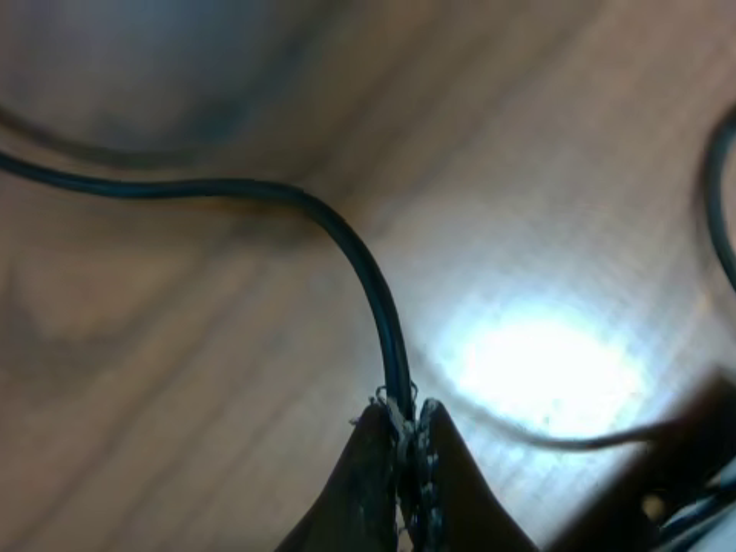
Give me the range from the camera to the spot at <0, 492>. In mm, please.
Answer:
approximately 180 mm
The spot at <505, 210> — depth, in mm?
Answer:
approximately 145 mm
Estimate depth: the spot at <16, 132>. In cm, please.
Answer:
approximately 14.7 cm
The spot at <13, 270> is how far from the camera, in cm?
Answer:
approximately 15.8 cm
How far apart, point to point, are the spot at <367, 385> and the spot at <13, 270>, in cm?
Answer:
approximately 11.5 cm
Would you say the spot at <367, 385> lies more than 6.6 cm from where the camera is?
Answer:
yes
